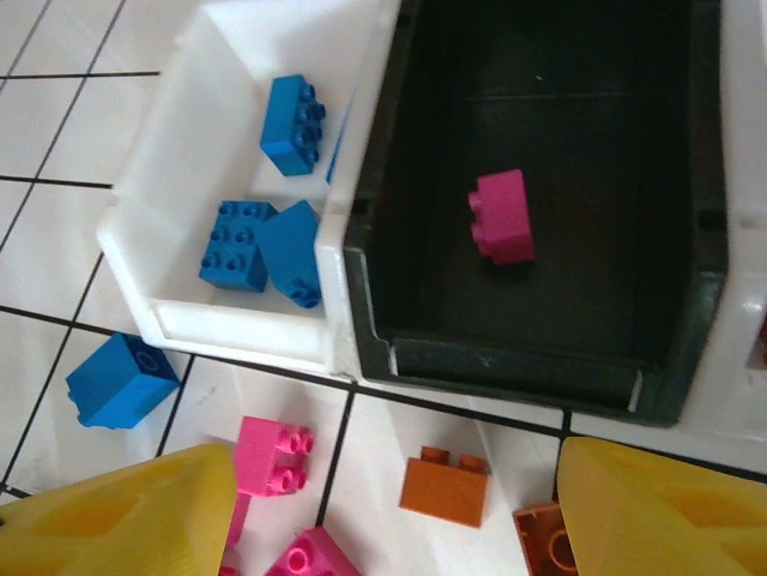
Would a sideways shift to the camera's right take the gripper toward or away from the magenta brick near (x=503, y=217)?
toward
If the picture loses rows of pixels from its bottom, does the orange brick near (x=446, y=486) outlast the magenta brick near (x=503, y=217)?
no
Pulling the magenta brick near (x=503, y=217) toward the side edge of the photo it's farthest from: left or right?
left
